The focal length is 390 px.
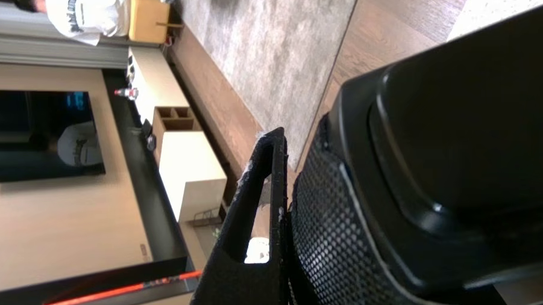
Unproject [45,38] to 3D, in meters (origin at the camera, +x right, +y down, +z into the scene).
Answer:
(-2.392, -1.214, 4.239)

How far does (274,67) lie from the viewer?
90.98 inches

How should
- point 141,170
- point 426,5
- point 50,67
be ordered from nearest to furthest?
point 426,5 < point 141,170 < point 50,67

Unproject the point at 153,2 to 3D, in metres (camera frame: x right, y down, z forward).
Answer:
(-1.140, -1.457, 3.844)

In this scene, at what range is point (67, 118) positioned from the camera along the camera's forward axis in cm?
363.2

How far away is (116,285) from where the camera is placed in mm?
2396

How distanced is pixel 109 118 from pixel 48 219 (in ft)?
4.53

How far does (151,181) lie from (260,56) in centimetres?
150.2

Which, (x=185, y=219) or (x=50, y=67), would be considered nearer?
(x=185, y=219)

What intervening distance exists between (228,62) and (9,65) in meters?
2.62

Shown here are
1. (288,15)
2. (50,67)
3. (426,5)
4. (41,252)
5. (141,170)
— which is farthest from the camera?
(50,67)

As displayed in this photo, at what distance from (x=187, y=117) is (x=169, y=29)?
123.6 centimetres

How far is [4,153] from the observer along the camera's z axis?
10.015 feet

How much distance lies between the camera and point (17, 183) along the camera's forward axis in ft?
9.33

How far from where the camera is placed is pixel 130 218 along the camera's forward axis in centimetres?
285.4

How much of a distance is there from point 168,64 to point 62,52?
113.2 cm

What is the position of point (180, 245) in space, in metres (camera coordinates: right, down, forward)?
(-0.645, 0.668, 2.798)

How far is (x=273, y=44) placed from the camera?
2.30 meters

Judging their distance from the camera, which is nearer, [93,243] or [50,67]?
[93,243]

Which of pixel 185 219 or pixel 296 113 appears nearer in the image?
pixel 296 113

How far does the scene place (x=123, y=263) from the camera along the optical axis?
2533 mm

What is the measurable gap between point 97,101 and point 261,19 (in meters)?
2.32

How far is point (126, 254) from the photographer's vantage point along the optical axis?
8.509 ft
